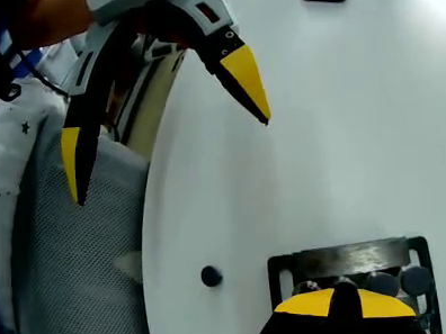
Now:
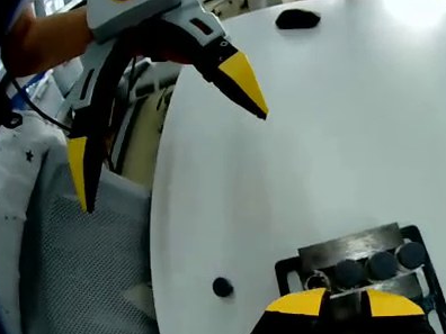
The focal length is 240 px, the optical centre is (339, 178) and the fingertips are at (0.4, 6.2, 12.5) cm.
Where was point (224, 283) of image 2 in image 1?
[213, 273]
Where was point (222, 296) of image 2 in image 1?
[210, 285]
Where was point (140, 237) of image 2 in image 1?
[135, 209]
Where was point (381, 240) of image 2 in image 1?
[385, 254]
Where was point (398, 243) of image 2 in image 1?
[403, 261]
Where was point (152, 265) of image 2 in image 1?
[143, 245]
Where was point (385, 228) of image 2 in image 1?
[392, 242]
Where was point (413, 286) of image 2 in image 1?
[411, 302]
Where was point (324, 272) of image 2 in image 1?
[318, 282]
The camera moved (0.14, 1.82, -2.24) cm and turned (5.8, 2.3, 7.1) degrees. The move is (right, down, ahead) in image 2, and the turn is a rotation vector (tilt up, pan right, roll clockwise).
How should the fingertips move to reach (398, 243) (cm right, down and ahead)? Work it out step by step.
Match in image 1: (403, 261)
Lens distortion: small
Without the rotation = (403, 261) rotated by (-5.8, -2.3, -7.1) degrees = (407, 280)
Disparity in y = 280 − 243 = 37 px
Pixels from centre = 280 − 178 = 102 px
Depth = (focal length × move down − pixels from centre × move ahead) / disparity = (240 × 1.82 − 102 × (-2.24)) / 37 = (436.8 − (-228.48)) / 37 = 665.28 / 37 = 18.0 cm
Right of the camera ≈ 4.6 cm
Down from the camera ≈ 5.1 cm
From the fingertips = (right, down, depth) − fingertips = (4.6, 5.1, 18.0) − (0.4, 6.2, 12.5) = (4.2, -1.1, 5.5) cm
Between the fingers? no
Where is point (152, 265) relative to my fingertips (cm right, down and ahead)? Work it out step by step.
Match in image 1: (143, 245)
Lens distortion: large, but it mostly cancels out here
Without the rotation = (143, 245) rotated by (-5.8, -2.3, -7.1) degrees = (130, 301)
Disparity in y = 301 − 265 = 36 px
Pixels from centre = 301 − 178 = 123 px
Depth = (focal length × move down − pixels from centre × move ahead) / disparity = (240 × 1.82 − 123 × (-2.24)) / 36 = (436.8 − (-275.52)) / 36 = 712.32 / 36 = 19.8 cm
Right of the camera ≈ -21.4 cm
Down from the camera ≈ 10.0 cm
From the fingertips = (right, down, depth) − fingertips = (-21.4, 10.0, 19.8) − (0.4, 6.2, 12.5) = (-21.8, 3.8, 7.3) cm
Between the fingers? no
